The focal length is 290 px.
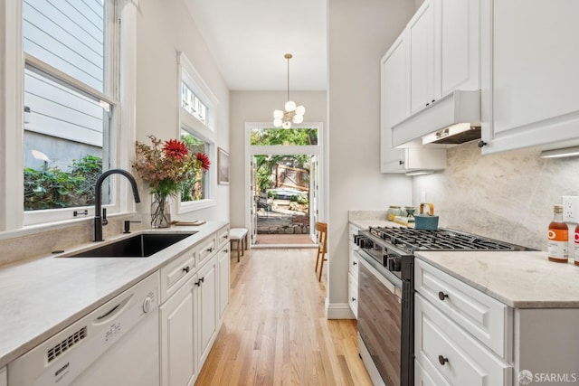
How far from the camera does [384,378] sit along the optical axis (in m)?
1.57

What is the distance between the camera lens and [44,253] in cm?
130

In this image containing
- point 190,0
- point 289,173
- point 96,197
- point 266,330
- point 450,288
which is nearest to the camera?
point 450,288

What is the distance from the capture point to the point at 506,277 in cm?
97

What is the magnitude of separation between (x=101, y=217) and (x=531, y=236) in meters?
2.30

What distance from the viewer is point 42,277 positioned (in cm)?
96

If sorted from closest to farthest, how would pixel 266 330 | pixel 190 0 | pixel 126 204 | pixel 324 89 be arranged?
pixel 126 204 → pixel 266 330 → pixel 190 0 → pixel 324 89

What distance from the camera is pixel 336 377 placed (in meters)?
1.88

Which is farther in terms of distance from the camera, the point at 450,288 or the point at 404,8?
the point at 404,8

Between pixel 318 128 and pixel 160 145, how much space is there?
3.84 meters

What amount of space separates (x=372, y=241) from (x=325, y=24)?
297 centimetres

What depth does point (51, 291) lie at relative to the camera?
829mm

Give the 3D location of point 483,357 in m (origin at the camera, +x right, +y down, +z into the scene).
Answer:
(0.61, 0.51, 0.90)

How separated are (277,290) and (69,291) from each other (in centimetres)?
283

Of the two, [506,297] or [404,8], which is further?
[404,8]

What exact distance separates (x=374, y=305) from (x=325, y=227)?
1.93 meters

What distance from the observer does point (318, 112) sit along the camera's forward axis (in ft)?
19.1

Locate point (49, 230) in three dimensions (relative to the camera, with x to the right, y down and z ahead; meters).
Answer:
(-1.11, 0.18, 1.33)

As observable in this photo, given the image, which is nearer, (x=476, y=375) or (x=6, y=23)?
(x=476, y=375)

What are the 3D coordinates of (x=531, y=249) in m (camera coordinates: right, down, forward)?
(1.20, 0.28, 1.43)

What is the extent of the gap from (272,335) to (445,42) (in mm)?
2419

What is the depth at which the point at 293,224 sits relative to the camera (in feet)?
27.5

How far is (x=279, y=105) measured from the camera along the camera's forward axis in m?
5.80
